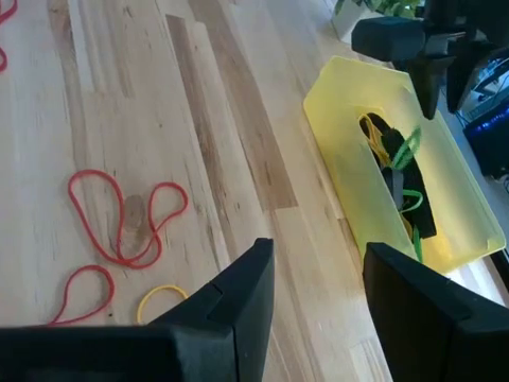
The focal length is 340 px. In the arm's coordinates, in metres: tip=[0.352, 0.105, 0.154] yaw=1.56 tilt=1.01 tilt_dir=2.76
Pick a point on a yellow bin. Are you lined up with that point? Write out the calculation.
Yellow bin: pixel (358, 88)
Spot straight below the gripper: (183, 329)
Gap right in the picture ~ 0.169 m
Gap up in the picture ~ 0.308 m
Picture right, in the arm's axes = (cos(yaw), sin(yaw)) = (cos(1.56), sin(1.56)) = (0.011, 1.000)
Picture up, in the arm's axes = (-sin(yaw), cos(yaw)) = (-1.000, 0.011)
Move = gap right * picture right + gap up * picture up = 0.169 * (0.011, 1.000) + 0.308 * (-1.000, 0.011) = (-0.306, 0.172) m
Goal = tip + move = (0.352, 0.105) + (-0.306, 0.172) = (0.046, 0.277) m
Length of the move = sqrt((-0.306)**2 + 0.172**2) = 0.351 m
Lined up (within 0.02 m)? 0.351 >= 0.02, so no
